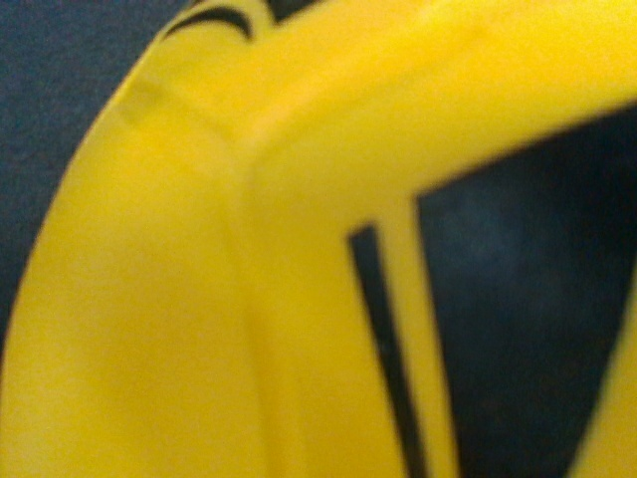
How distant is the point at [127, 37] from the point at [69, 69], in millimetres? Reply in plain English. The real-world distance between the point at [69, 69] and the point at [127, 37] is approximately 20 millimetres.
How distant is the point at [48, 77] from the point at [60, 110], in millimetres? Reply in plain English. The real-world distance between the point at [60, 110] and the point at [48, 77] is approximately 10 millimetres.
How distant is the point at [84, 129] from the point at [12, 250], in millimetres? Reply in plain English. The real-world distance between the point at [12, 250] and the point at [84, 129] is approximately 41 millimetres.
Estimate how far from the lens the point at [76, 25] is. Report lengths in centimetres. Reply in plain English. Measured from the camera, the point at [76, 25] is 17.9 centimetres away.
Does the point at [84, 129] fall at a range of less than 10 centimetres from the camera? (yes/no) no
